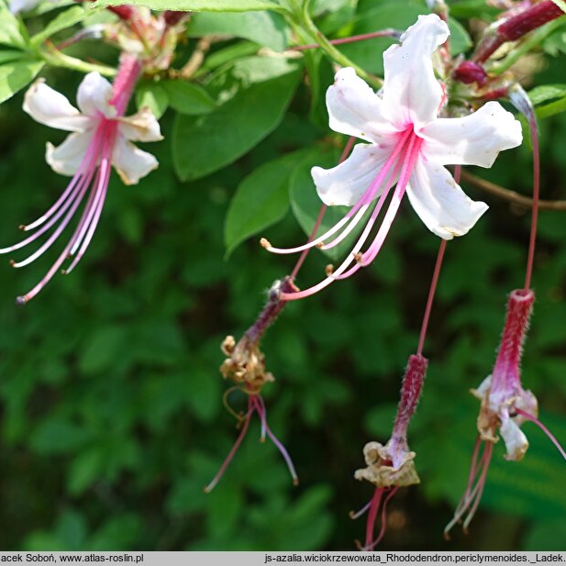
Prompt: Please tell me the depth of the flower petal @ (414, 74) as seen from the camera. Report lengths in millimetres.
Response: 227 millimetres

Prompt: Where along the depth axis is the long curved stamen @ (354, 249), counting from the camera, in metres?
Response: 0.235 metres

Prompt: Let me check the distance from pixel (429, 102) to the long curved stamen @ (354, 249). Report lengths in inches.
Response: 1.2 inches

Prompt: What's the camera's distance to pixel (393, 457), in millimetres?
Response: 251 millimetres

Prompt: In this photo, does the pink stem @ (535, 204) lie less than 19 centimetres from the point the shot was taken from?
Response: no

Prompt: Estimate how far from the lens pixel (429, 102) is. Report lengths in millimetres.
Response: 228 millimetres

